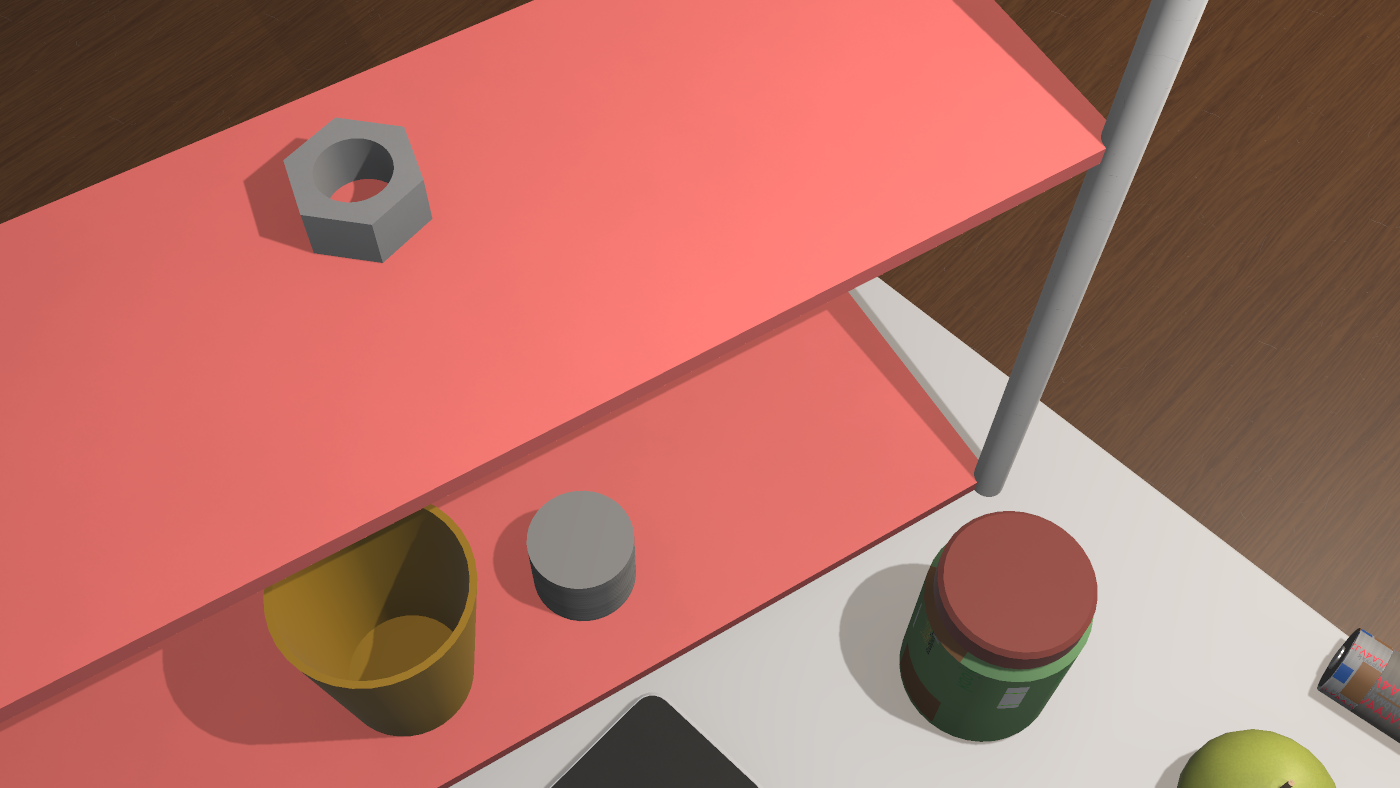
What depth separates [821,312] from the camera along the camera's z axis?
765 millimetres

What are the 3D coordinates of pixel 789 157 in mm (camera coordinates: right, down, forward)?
(29, -78, 501)

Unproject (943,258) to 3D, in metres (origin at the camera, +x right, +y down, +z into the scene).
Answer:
(0.244, -0.136, 1.531)

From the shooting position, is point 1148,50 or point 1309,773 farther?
point 1309,773

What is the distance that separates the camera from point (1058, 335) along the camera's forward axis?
0.599 meters

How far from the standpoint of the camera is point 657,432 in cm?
72.9

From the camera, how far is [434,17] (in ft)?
5.516

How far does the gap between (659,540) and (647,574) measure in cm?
1.8

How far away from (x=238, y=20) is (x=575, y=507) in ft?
3.923

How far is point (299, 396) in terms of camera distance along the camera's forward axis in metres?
0.453

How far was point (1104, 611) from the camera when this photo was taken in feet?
2.281

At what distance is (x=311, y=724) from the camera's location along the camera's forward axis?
2.151 feet

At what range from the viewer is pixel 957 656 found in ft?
1.953

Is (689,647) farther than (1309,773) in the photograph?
Yes

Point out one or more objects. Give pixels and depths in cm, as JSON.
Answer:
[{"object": "battery", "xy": [1366, 681], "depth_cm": 64.9}, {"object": "cup", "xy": [386, 623], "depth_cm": 67.5}]

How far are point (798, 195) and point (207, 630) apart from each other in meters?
0.353

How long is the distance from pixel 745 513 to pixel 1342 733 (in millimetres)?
279

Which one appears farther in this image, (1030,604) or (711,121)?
(1030,604)
